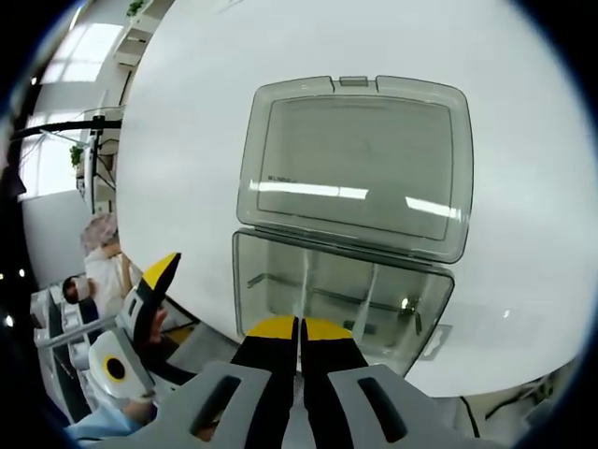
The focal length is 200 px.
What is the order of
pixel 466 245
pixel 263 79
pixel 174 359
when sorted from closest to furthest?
pixel 466 245, pixel 263 79, pixel 174 359

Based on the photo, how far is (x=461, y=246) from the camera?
0.09 m

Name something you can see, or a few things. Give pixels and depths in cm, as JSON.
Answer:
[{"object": "box lid", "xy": [359, 166], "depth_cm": 12.1}]

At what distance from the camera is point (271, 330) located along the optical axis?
3.45 inches

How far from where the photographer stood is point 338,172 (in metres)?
0.13

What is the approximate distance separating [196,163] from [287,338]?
9.09 inches

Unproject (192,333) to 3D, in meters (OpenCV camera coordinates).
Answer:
(-0.182, 0.178, 0.267)

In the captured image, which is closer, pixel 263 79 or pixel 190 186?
pixel 263 79

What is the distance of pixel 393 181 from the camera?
0.11m

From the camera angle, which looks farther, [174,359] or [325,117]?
[174,359]

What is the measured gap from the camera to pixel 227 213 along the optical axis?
20.9 cm

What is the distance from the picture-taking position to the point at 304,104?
0.13 metres

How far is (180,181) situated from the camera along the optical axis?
24.0 centimetres

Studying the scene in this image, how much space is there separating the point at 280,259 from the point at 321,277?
0.04m

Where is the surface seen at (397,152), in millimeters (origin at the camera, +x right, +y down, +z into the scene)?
(63, -49, 109)

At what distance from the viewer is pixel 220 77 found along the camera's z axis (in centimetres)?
18.4

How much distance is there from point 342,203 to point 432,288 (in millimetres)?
89

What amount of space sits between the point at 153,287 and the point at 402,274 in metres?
0.22
